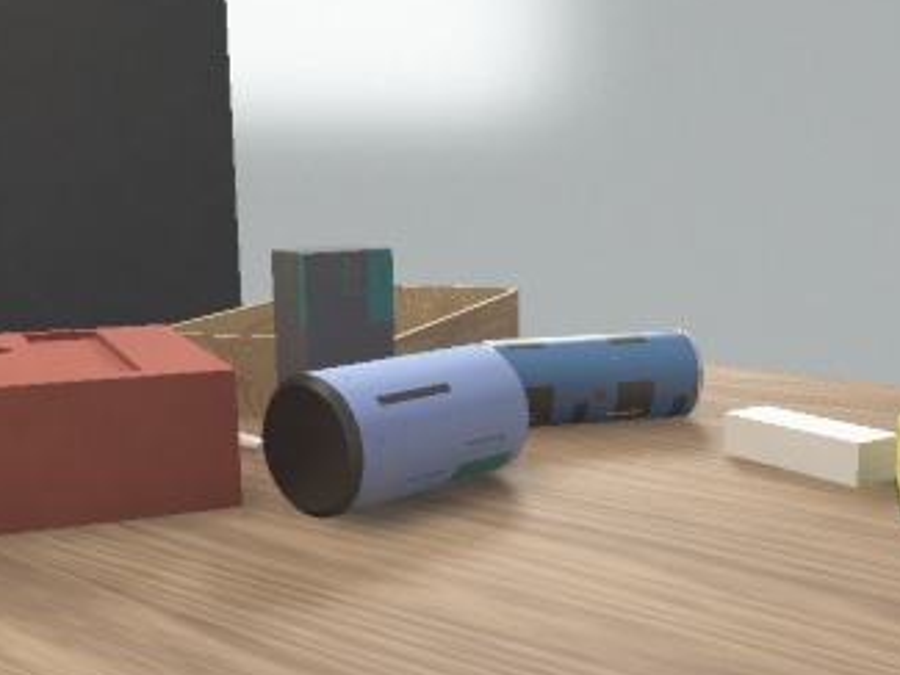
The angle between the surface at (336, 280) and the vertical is 0 deg.
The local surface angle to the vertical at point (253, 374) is 0 deg.
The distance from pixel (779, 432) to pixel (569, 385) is 5.4 in.
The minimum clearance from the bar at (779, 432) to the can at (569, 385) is 2.6 in.
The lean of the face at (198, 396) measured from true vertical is 0 deg.
